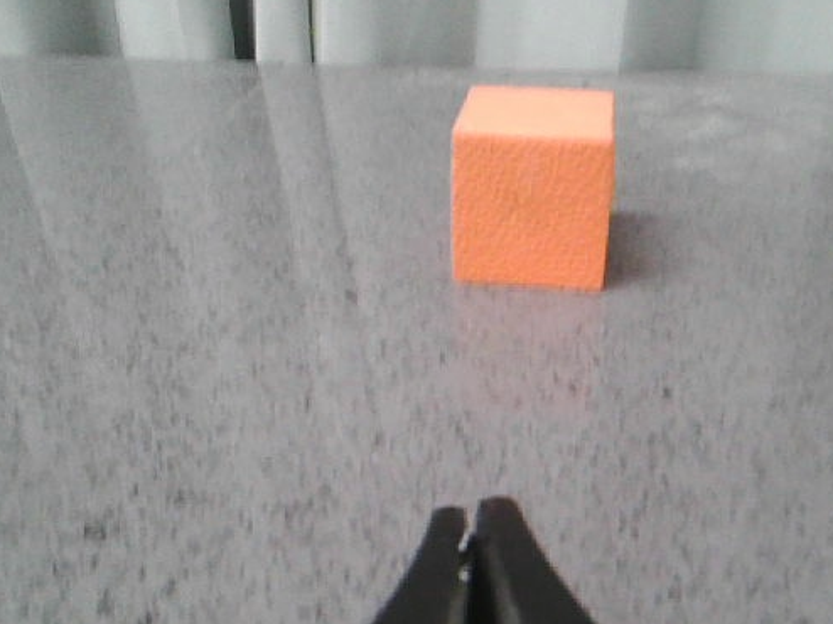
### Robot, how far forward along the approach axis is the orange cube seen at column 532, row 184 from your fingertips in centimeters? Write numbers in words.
Twenty-one centimetres.

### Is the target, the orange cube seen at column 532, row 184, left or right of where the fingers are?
Right.

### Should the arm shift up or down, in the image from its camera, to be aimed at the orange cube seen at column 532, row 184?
Up.

